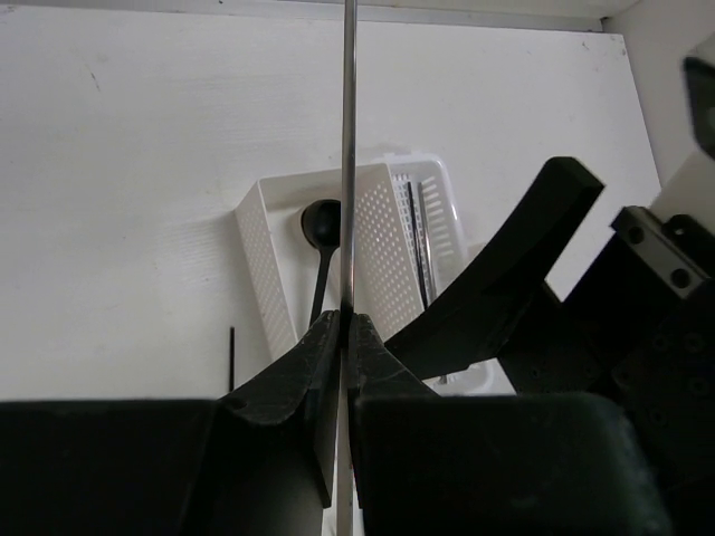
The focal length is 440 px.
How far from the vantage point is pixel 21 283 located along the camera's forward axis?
0.346 metres

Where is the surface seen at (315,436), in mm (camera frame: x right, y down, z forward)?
(-8, 28, 76)

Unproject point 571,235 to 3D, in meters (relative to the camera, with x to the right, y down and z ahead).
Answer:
(0.076, -0.014, 0.157)

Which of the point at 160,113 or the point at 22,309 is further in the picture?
the point at 160,113

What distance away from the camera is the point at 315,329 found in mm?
123

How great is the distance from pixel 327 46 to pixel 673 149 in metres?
0.596

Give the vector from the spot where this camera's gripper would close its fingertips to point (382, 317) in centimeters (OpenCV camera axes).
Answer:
(2.8, 2.8, 30.0)

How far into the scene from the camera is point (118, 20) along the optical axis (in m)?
0.397

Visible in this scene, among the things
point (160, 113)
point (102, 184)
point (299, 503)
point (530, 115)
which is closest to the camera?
point (299, 503)

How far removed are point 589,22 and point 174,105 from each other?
689mm

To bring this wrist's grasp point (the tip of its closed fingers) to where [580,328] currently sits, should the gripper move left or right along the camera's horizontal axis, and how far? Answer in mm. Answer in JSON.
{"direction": "right", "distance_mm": 89}

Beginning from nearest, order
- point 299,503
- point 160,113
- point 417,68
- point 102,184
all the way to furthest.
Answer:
point 299,503
point 102,184
point 160,113
point 417,68

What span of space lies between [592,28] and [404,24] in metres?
0.389

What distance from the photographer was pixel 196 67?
0.423 metres

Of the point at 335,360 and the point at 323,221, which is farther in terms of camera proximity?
the point at 323,221

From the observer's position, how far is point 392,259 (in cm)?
41.1

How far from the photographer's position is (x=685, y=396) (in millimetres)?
126

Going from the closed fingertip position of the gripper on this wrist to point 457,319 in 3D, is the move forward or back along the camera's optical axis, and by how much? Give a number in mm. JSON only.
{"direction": "forward", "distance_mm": 22}

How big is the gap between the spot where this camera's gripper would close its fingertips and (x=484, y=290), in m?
0.055

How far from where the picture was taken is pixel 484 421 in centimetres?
3.2

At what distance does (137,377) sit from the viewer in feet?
1.227

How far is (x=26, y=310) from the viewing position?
1.132ft

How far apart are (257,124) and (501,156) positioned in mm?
325

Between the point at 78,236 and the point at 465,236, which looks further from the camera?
the point at 465,236

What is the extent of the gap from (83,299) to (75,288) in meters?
0.011

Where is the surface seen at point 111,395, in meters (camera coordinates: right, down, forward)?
(-0.210, 0.102, 0.364)

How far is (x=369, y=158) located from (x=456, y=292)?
35.5cm
